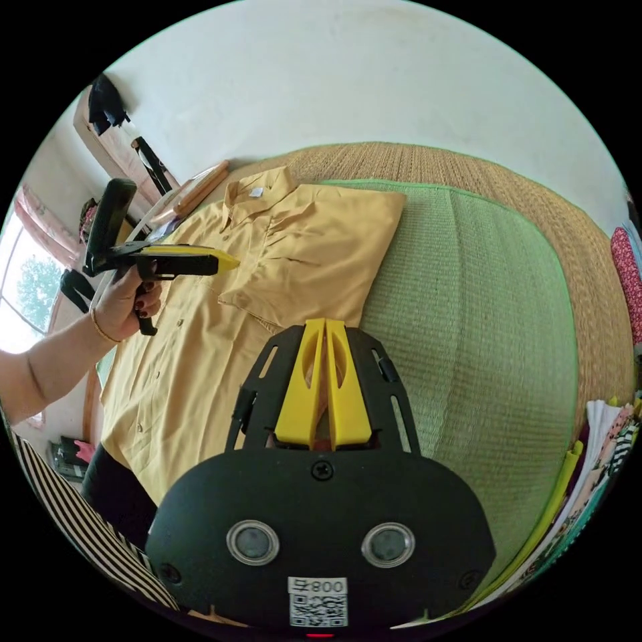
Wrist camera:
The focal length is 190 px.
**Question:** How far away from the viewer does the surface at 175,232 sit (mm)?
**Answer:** About 501 mm.

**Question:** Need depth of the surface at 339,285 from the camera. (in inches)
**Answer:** About 9.0 in.

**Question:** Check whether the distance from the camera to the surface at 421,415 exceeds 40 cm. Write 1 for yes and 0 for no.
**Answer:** 0

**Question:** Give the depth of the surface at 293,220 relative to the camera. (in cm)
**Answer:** About 30.8 cm.

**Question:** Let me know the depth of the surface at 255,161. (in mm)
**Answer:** About 596 mm.

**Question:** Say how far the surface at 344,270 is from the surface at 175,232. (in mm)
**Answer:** About 673 mm.

